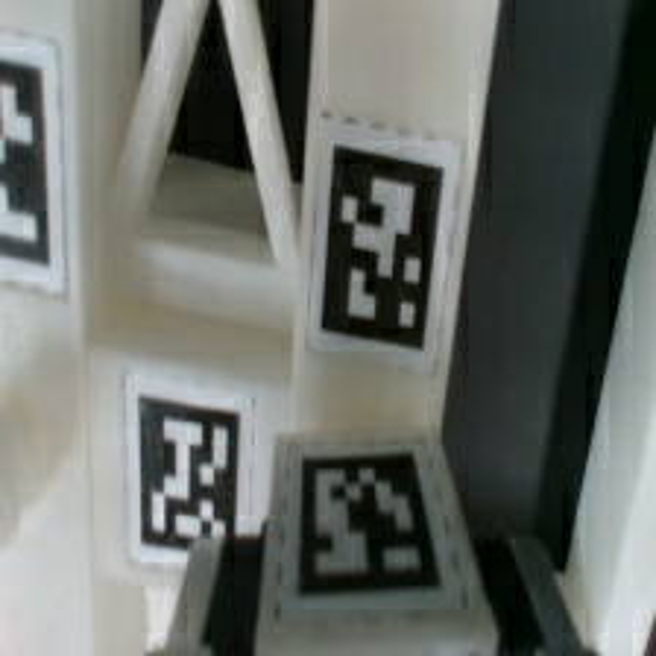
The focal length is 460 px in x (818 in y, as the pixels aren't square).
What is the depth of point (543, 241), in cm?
18.6
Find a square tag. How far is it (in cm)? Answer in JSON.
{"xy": [385, 200], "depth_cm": 7.6}
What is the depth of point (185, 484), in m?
0.089
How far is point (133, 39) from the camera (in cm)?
9.1
